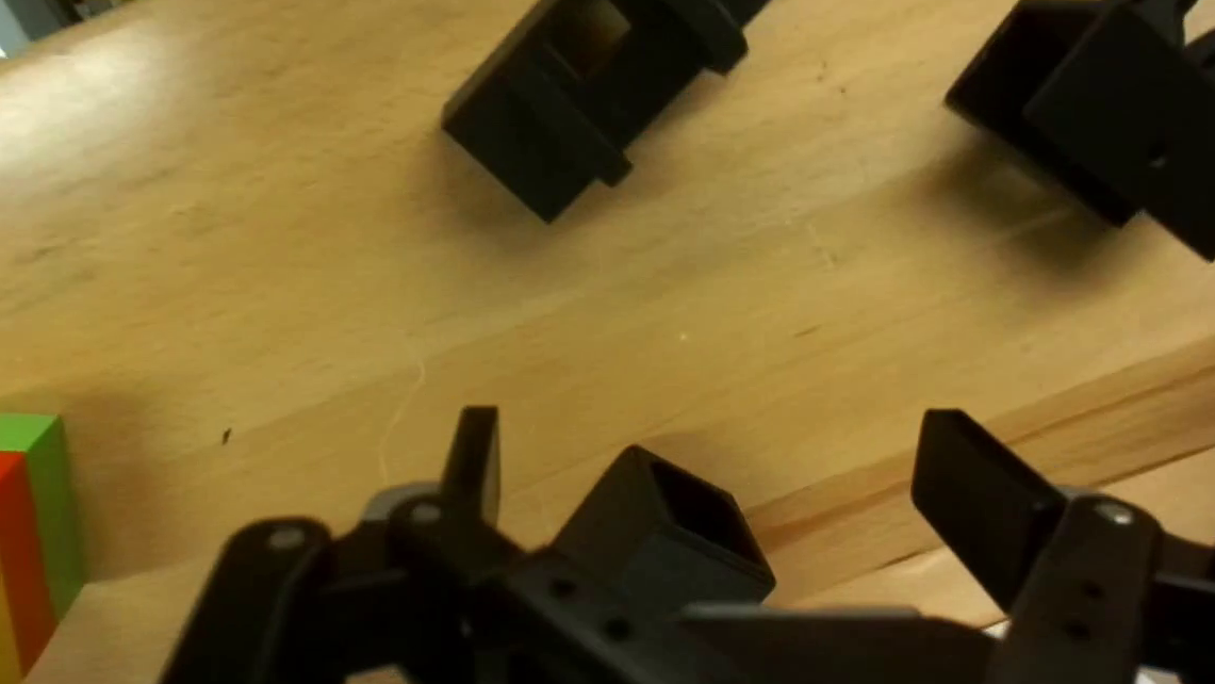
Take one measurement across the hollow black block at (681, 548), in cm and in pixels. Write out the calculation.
Physical size: about 6.1 cm
Edges: (589, 494), (765, 597)
Size in pixels = sqrt((765 - 589)^2 + (597 - 494)^2) = 204 px
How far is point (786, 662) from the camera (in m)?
0.09
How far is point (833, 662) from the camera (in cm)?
8.8
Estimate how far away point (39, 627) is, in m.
0.22
